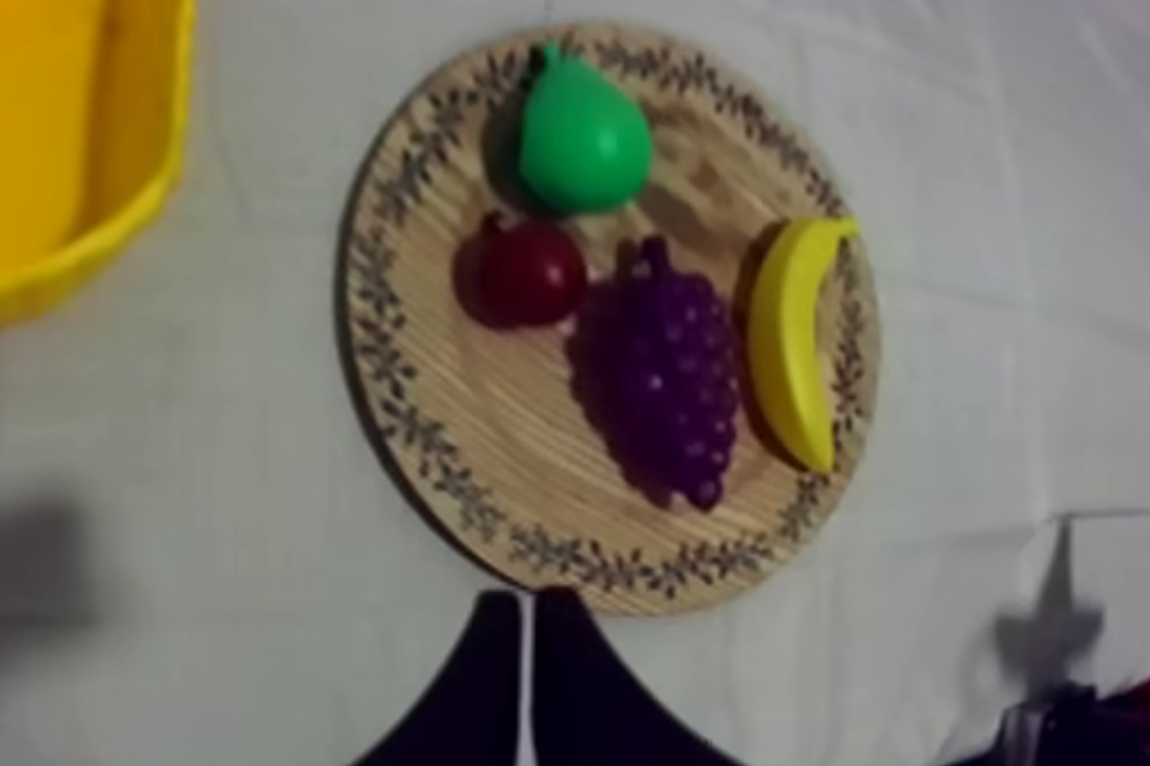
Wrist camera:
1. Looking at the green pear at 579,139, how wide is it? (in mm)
It's about 69 mm across.
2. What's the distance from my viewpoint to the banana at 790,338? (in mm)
I'd estimate 454 mm.
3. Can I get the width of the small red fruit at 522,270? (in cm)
Somewhere near 5 cm.
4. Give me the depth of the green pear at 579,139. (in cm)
Maybe 39 cm.
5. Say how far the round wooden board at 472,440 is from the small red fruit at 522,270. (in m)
I get 0.08 m.
